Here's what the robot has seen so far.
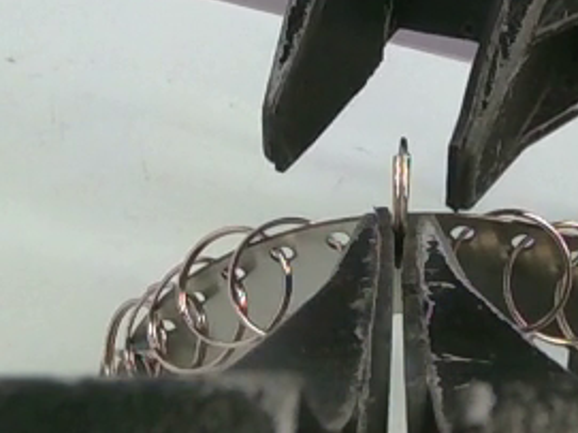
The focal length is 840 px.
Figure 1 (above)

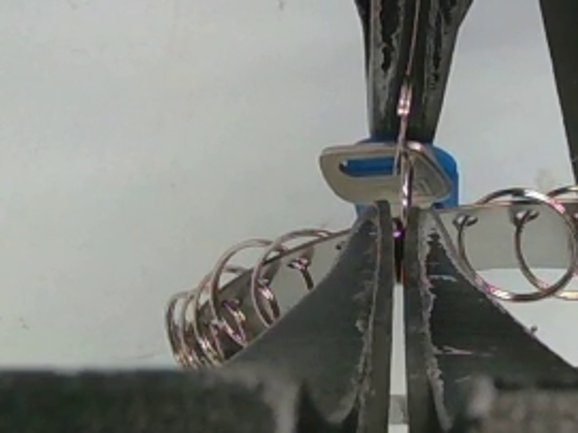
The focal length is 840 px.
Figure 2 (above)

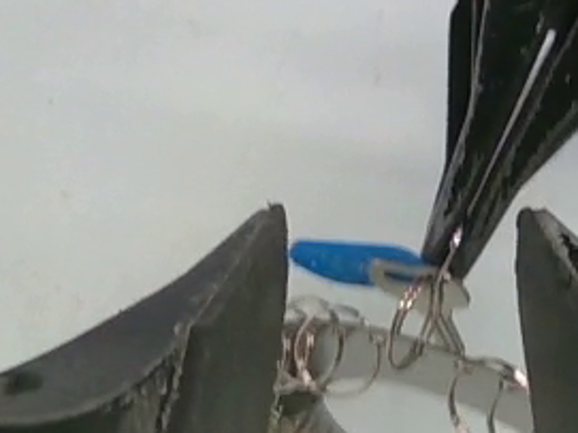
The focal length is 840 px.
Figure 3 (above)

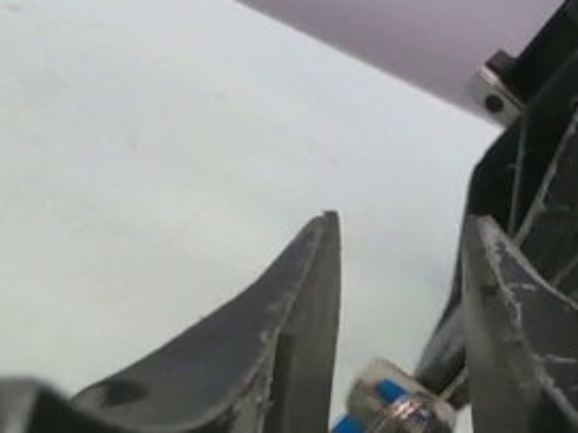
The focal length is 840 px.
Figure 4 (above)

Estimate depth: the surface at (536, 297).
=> About 10.0 cm
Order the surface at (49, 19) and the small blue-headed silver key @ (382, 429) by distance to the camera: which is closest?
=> The small blue-headed silver key @ (382, 429)
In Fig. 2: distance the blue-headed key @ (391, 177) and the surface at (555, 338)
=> About 26.0 cm
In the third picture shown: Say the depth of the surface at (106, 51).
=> About 59.5 cm
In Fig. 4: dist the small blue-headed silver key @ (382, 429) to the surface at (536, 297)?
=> About 9.3 cm
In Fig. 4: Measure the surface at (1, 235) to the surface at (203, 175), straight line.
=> About 14.4 cm
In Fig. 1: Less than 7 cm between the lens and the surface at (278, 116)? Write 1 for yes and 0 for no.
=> 0
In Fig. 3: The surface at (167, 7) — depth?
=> About 62.1 cm
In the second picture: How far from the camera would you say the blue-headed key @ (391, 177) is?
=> About 16.7 cm
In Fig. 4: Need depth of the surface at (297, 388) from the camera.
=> About 8.9 cm
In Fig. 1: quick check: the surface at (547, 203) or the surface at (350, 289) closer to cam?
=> The surface at (350, 289)
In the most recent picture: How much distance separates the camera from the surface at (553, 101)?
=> About 19.6 cm
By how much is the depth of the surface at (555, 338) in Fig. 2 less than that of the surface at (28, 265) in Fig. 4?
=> 11.5 cm
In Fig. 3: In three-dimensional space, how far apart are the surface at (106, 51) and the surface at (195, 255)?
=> About 18.5 cm
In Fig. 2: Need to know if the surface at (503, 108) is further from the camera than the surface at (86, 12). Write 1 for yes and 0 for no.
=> 0
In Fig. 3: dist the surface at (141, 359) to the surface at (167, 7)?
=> About 56.6 cm
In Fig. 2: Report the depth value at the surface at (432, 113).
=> About 16.3 cm
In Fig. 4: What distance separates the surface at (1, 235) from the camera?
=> About 52.2 cm
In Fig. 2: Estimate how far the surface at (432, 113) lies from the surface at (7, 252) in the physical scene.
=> About 35.3 cm
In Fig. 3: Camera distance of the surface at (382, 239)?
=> About 49.3 cm
